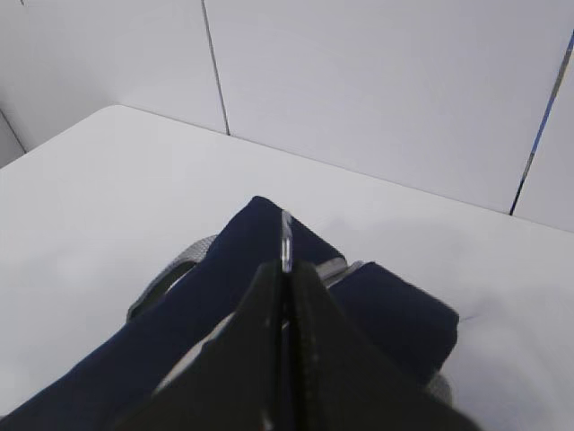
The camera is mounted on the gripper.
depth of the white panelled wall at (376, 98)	52.1 cm
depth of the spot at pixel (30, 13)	80.5 cm
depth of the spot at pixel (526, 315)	40.1 cm
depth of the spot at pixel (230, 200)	57.1 cm
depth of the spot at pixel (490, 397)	35.1 cm
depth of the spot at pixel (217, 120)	70.6 cm
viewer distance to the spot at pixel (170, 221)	55.2 cm
